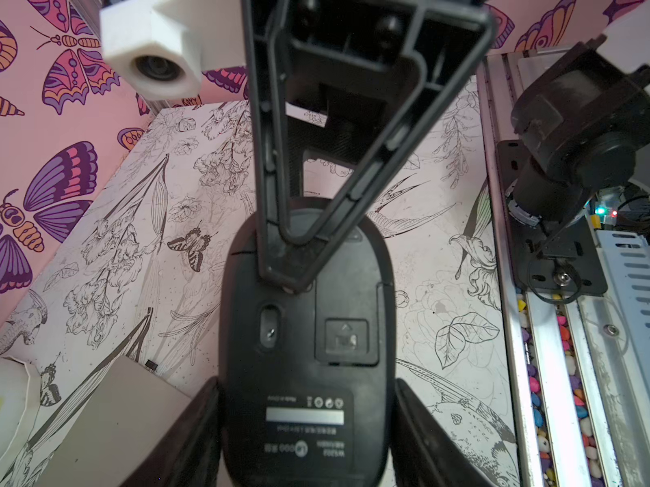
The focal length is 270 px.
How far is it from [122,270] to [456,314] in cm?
47.3

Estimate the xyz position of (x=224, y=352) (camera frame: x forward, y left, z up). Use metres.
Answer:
(0.082, 0.031, -0.031)

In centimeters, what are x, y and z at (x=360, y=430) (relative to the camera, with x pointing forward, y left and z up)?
(8.0, -1.0, -5.0)

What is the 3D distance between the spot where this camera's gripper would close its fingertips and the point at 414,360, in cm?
21.8

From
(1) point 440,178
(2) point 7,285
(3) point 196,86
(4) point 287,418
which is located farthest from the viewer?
(2) point 7,285

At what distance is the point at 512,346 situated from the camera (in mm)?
275

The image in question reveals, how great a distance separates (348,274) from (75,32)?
2.566ft

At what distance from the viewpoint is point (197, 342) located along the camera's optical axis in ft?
1.087

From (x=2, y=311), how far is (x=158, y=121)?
45.8 centimetres

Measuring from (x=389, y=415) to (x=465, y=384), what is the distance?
0.226 m

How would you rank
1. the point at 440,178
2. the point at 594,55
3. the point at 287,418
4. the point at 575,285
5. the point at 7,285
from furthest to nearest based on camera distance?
the point at 7,285
the point at 440,178
the point at 575,285
the point at 594,55
the point at 287,418

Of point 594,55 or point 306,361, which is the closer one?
point 306,361

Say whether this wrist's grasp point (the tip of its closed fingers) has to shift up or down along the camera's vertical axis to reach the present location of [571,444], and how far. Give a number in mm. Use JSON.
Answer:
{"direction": "down", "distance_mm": 101}

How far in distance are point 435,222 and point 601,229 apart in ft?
0.548

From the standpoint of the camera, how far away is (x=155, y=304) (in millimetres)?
371

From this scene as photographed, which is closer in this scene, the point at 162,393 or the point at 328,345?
the point at 328,345

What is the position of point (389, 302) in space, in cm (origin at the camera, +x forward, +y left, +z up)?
(8.7, -2.0, -1.7)

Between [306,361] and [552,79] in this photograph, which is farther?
[552,79]

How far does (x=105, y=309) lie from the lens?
0.383 metres

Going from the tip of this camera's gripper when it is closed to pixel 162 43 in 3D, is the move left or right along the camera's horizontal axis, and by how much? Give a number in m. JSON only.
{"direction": "left", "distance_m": 0.057}

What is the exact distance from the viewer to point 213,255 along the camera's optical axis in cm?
39.5

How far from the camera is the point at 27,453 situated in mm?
300

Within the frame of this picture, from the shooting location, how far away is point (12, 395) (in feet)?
1.007

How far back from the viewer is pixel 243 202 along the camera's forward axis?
0.440 meters

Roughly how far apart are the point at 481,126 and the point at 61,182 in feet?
2.493

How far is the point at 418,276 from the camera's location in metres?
0.327

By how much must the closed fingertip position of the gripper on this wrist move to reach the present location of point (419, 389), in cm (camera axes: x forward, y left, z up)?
(17.3, -9.6, -8.1)
